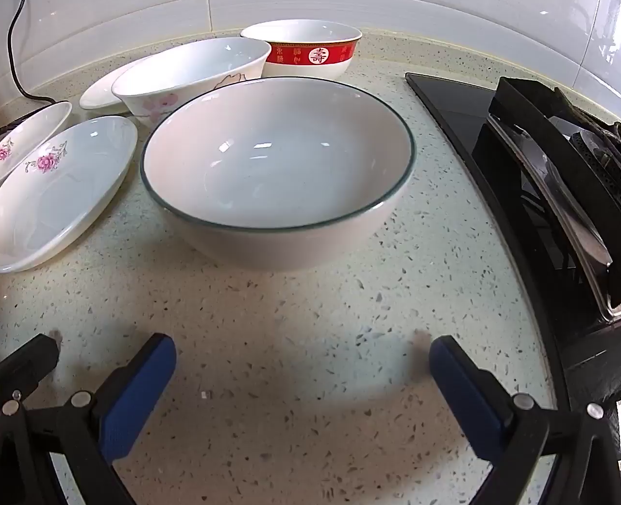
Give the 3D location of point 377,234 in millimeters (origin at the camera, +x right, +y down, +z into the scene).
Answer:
(35, -10, 151)

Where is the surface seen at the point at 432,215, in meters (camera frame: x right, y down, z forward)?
(0.070, -0.022, 0.161)

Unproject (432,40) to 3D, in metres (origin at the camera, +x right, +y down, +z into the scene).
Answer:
(0.160, -0.273, 0.290)

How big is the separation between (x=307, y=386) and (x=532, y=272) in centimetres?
13.3

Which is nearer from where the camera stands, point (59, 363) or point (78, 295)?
point (59, 363)

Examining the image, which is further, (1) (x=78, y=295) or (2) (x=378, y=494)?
(1) (x=78, y=295)

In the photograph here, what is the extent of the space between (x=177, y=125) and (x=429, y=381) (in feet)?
0.538

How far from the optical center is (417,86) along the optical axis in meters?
0.255

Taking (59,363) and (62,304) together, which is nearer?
(59,363)

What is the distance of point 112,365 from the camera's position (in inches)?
4.36

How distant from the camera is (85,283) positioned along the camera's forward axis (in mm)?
135

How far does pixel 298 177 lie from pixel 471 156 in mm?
132

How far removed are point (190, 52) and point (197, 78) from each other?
1.05 inches

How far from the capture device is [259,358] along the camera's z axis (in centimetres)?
11.5

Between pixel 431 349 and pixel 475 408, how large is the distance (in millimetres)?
38

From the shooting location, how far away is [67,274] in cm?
13.7

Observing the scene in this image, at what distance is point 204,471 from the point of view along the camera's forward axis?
8.6 centimetres

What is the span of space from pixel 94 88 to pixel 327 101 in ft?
1.005

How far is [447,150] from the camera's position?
0.655ft

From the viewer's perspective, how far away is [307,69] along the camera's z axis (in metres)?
0.206

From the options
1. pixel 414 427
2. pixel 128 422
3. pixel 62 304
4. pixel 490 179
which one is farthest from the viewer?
pixel 490 179

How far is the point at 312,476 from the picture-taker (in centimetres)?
8.7

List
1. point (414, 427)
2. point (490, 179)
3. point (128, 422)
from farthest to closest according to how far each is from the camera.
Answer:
point (490, 179)
point (414, 427)
point (128, 422)
